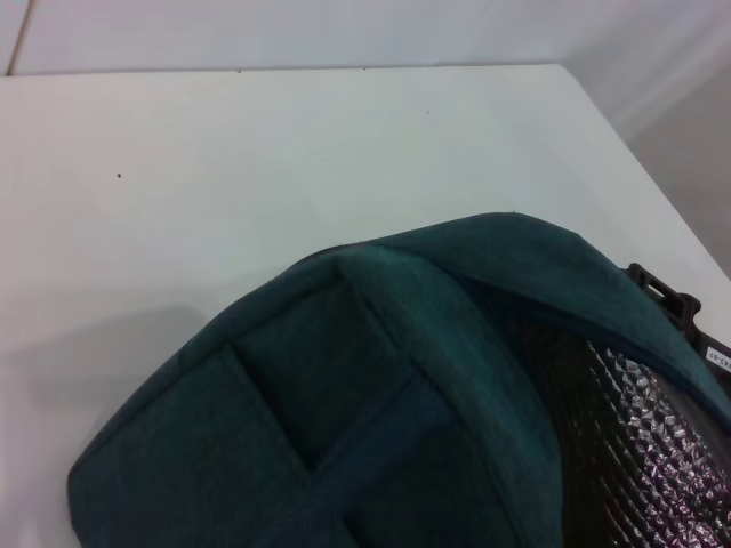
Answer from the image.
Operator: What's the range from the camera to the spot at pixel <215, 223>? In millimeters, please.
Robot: About 385 millimeters.
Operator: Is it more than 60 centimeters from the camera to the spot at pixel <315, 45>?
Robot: Nope.
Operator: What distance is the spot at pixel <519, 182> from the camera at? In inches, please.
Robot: About 23.8 inches.
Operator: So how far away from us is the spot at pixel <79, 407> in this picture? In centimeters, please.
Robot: About 29.1 centimeters.
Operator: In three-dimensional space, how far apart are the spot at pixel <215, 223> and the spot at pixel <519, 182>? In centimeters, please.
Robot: About 31.3 centimeters.
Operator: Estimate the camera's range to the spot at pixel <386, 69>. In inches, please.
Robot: About 22.4 inches.
